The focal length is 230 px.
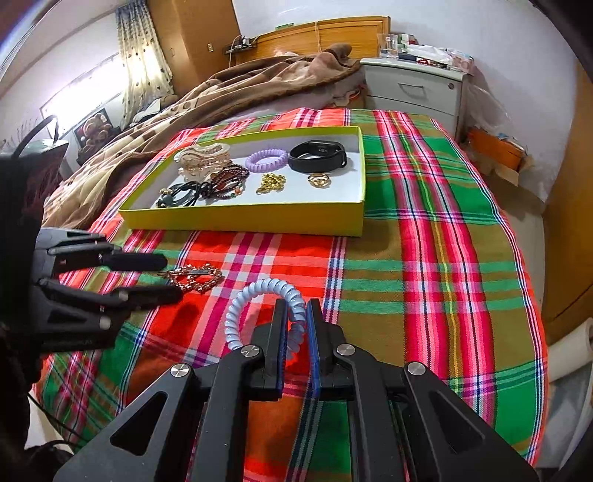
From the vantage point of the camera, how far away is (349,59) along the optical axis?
0.718 m

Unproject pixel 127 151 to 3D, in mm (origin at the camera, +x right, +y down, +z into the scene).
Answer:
(-699, -406, 697)

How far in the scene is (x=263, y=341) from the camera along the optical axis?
0.084 metres

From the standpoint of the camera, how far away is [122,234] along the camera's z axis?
0.241 meters

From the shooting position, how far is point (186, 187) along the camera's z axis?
240mm

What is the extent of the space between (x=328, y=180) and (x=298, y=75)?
0.982 m

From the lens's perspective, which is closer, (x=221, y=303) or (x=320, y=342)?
(x=320, y=342)

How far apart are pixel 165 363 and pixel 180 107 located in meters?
1.235

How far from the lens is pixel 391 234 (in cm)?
16.7

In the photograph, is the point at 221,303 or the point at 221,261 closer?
the point at 221,303

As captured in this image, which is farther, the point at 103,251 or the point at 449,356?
the point at 103,251

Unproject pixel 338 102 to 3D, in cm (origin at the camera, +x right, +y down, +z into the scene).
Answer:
(16.8, -57.0, 74.4)

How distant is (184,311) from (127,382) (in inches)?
3.12

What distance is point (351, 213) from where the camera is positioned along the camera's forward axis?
152mm

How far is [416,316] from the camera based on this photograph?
0.123 meters

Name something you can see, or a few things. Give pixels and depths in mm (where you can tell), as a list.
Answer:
- yellow tray (245, 223): 182 mm
- black band (317, 156)
- gold hair clip (195, 278): 173 mm

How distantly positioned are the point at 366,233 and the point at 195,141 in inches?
15.57

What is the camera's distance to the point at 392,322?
125 mm
